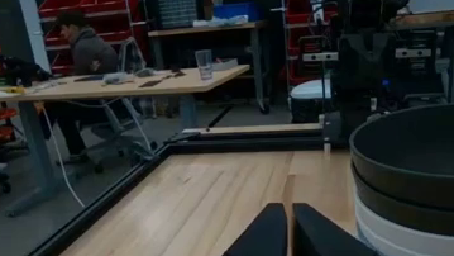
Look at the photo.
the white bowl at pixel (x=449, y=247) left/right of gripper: right
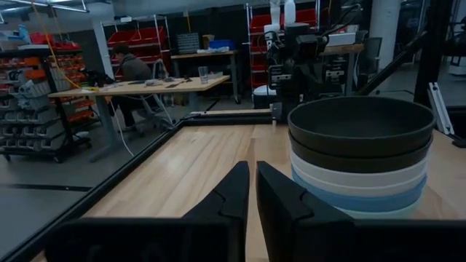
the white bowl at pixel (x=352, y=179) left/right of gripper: right
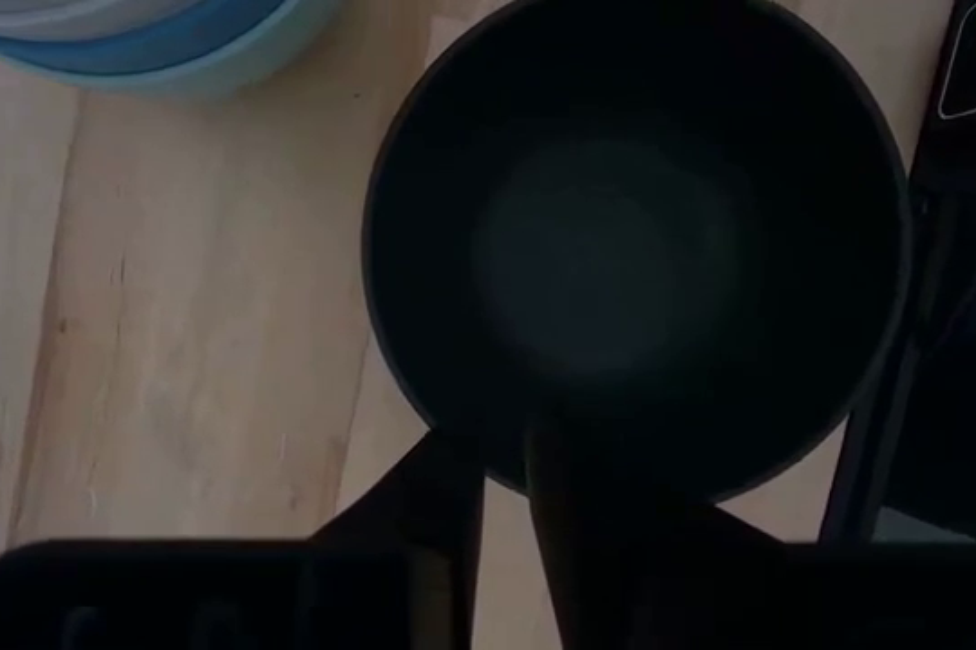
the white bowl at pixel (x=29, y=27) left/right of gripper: left
